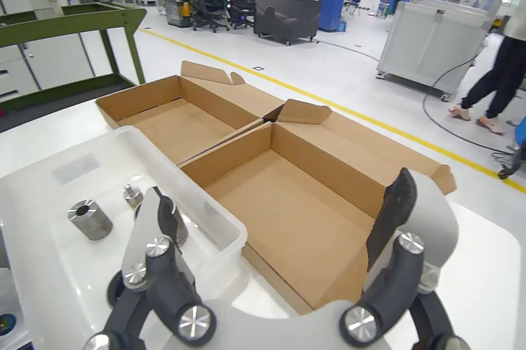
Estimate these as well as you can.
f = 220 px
- Compared with the cylinder, is the tray at 222,217 further right or left in the photo?
(a) right
(b) left
- (a)
- The small stud: which way does the tray at 222,217 have to move to get there, right or left?
(a) right
(b) left
- (b)
